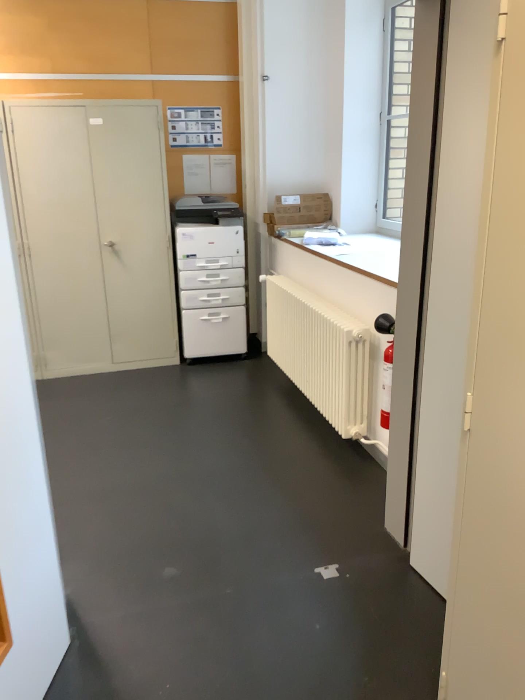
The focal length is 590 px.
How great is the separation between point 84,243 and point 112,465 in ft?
5.86

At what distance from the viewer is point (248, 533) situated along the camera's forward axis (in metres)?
2.47

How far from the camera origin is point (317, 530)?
246 centimetres

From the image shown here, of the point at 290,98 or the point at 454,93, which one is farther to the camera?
the point at 290,98

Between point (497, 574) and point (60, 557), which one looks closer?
point (497, 574)

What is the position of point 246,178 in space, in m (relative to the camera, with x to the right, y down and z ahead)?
(-0.12, -1.30, 4.62)

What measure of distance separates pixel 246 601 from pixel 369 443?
1115 mm

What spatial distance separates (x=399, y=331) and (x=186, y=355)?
8.27 ft

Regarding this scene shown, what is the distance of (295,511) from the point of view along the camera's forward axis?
261cm

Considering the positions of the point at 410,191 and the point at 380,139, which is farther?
the point at 380,139

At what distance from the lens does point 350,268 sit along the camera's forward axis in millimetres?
3199

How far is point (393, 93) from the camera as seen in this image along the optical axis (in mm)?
4270

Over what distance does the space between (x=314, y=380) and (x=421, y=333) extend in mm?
1404

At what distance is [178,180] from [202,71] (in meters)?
0.83

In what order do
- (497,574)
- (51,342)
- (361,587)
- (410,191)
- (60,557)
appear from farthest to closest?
(51,342)
(60,557)
(361,587)
(410,191)
(497,574)

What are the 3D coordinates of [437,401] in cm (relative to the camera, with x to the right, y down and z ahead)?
(58, 20, 194)

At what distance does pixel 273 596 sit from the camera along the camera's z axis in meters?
2.10

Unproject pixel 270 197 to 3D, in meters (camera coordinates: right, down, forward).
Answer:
(0.07, -1.12, 4.50)

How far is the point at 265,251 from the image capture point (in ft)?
15.1

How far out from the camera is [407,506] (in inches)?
89.2

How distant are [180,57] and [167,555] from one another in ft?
11.9

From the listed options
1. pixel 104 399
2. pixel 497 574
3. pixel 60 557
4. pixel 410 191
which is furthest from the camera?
pixel 104 399

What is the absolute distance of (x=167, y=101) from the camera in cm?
445
